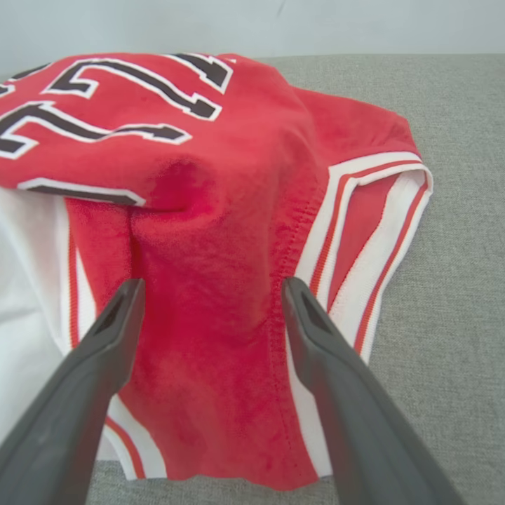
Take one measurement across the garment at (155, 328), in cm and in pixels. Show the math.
True size ≈ 15.9 cm
Opposite edges: (145, 477), (176, 55)
Apparent size = √((176 - 145)² + (477 - 55)²) = 423 px
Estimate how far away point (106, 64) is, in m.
0.12
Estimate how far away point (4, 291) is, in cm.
10.3
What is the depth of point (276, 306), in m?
0.13
